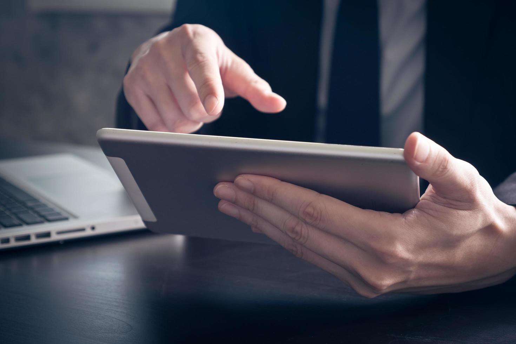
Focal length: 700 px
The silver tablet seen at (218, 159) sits 50 cm from the camera.
